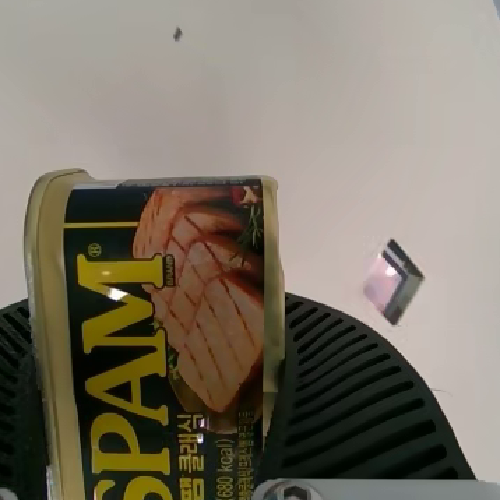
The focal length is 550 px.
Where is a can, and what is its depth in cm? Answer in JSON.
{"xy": [155, 281], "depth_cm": 10.3}
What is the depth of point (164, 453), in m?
0.109
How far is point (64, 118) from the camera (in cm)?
27.9
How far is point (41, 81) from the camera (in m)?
0.269
